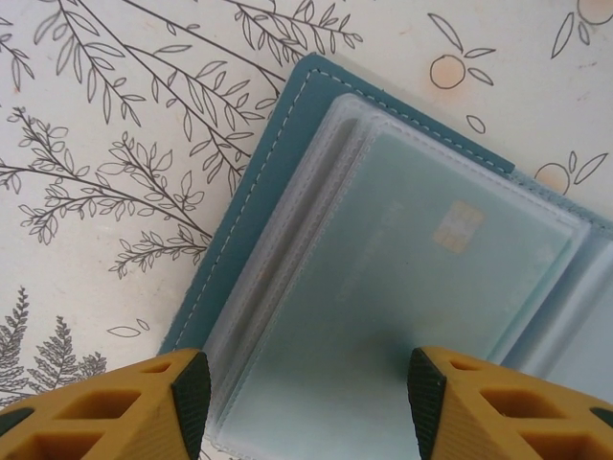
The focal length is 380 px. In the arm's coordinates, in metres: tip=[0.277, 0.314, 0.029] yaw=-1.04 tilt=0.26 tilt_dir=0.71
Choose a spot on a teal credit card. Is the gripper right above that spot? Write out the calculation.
Teal credit card: pixel (431, 251)
Going straight down, the gripper lands at: (311, 350)
Gap right in the image ≈ 0.031 m
Gap up in the image ≈ 0.027 m
Image right, in the arm's axes = (cos(yaw), sin(yaw)) = (cos(-1.04), sin(-1.04)) = (0.506, -0.862)
Image up, in the arm's axes = (-sin(yaw), cos(yaw)) = (0.862, 0.506)
Move = gap right × image right + gap up × image up = 0.031 × (0.506, -0.862) + 0.027 × (0.862, 0.506) = (0.039, -0.013) m
Target = tip + move = (0.277, 0.314) + (0.039, -0.013) = (0.316, 0.301) m
Length of the move = √(0.039² + (-0.013)²) = 0.041 m
Lined up (within 0.02 m)? 0.041 ≥ 0.02, so no
